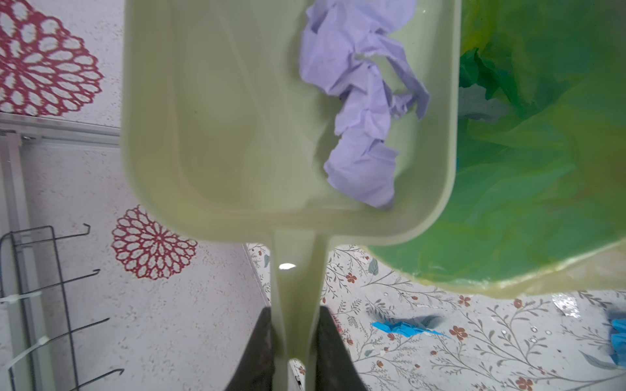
Query: How much farther forward along the tool axis is the lilac scrap seen at (349, 26) than the fingertips?
Result: 57 mm
Query: Please tell me if, in the camera image, the end effector must shift up or down to be aimed at the lilac scrap seen at (349, 26).
Result: up
Query: do i go right to grab the lilac scrap seen at (349, 26)? Yes or no?
Result: yes
